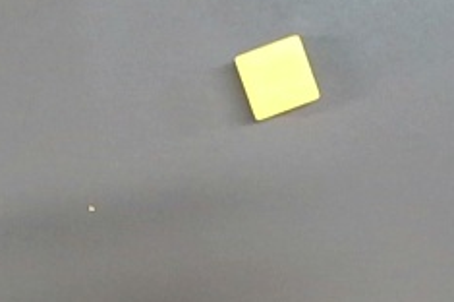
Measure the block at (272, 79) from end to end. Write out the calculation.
Actual span ≈ 5.2 cm
Endpoints: (242, 91), (311, 65)
Apparent span = √((311 - 242)² + (91 - 65)²) = 74 px
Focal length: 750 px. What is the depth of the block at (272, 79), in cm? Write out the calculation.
Depth = focal length · actual span / apparent span = 750 · 5.2 / 74 = 52.7 cm
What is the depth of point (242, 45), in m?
0.576
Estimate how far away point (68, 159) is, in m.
0.594
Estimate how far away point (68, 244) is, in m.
0.606
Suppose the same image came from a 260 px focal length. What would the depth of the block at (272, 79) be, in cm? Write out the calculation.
Depth = focal length · actual span / apparent span = 260 · 5.2 / 74 = 18.3 cm
